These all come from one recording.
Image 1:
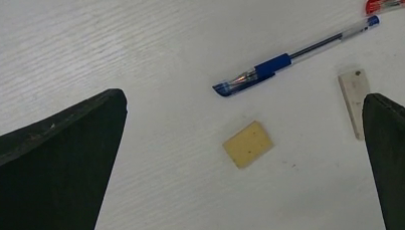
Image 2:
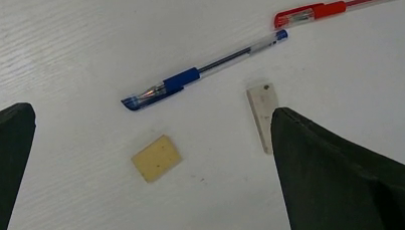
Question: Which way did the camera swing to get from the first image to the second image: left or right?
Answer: right

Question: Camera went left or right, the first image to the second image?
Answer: right

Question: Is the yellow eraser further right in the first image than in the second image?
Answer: yes

